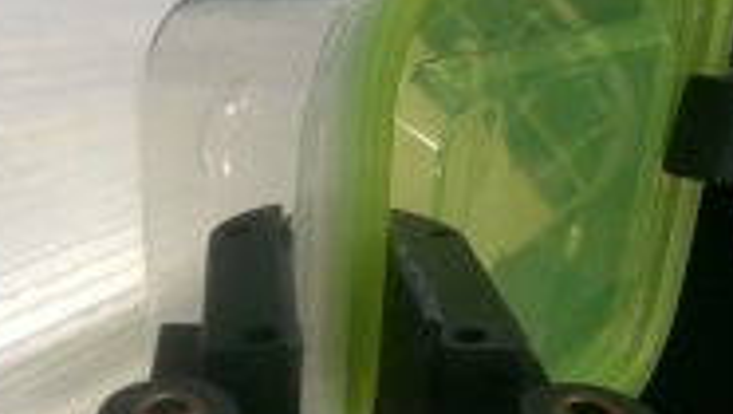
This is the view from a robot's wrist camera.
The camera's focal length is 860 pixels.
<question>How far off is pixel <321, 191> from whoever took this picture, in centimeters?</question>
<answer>10 cm</answer>
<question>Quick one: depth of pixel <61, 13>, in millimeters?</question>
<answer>245 mm</answer>
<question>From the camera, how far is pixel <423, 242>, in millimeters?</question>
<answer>104 mm</answer>
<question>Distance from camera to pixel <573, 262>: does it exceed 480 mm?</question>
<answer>no</answer>
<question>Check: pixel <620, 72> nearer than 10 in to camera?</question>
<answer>yes</answer>
